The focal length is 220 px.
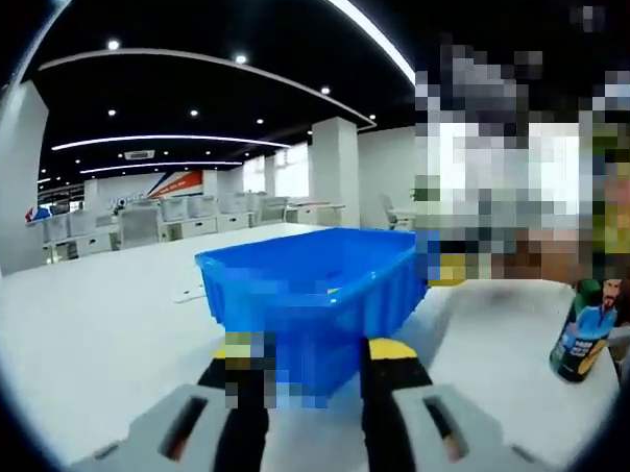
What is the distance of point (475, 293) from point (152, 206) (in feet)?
7.406

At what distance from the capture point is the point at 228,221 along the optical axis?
2315 millimetres

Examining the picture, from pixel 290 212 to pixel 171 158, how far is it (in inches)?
191.22

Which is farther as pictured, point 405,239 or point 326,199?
point 326,199

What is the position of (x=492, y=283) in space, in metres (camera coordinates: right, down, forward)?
(0.314, 0.086, 0.287)

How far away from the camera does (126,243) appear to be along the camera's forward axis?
1502 mm

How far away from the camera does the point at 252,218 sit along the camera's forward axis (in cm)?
262.9

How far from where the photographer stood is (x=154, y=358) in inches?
5.79

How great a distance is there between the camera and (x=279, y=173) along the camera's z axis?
589.8 cm

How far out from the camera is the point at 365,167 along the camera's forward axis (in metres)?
5.115

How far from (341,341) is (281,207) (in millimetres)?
2818

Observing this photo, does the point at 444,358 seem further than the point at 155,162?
No

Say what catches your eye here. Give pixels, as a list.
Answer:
- chip container [590,329]
- blue box [314,293]
- white desk [90,324]

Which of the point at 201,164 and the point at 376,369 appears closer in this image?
the point at 376,369

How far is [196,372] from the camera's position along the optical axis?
0.477ft

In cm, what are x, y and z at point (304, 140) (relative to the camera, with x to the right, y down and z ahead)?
(-28.2, -246.7, 527.5)

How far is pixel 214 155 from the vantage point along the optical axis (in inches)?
228.57

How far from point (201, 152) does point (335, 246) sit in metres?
6.744
